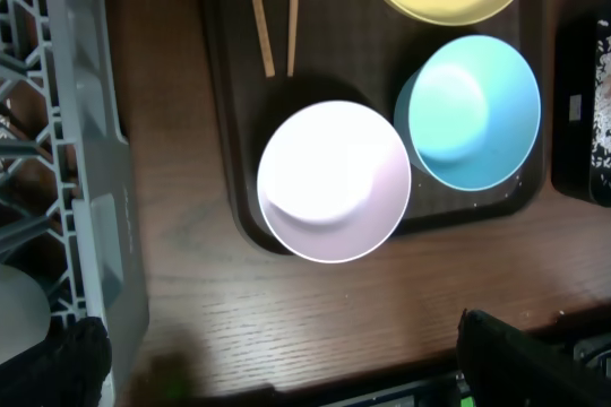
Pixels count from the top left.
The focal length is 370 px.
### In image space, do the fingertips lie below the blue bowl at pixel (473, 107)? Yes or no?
yes

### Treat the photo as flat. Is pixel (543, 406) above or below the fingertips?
below

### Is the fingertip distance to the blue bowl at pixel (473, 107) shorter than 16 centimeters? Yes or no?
no

